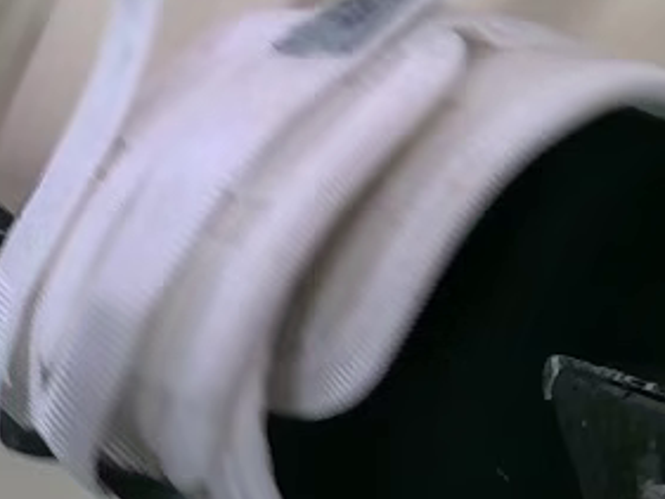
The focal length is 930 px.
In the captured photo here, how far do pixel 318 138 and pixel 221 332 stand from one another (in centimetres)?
3.0

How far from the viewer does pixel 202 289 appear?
12.0 centimetres

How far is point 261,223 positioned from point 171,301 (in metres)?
0.02

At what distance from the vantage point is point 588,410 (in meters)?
0.10

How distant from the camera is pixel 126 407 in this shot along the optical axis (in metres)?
0.13

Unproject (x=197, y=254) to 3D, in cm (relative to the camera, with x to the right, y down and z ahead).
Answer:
(-1.8, 0.1, 12.2)

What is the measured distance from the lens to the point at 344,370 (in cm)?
12.2

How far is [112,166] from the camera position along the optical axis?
0.463 feet

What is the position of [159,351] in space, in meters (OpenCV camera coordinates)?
(-0.023, 0.014, 0.122)

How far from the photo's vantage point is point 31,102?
0.962ft

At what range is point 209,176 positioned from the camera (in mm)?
127

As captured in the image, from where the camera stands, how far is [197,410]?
119mm

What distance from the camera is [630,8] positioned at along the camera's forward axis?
0.19m

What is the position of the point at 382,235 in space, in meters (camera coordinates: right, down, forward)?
(0.006, -0.002, 0.125)
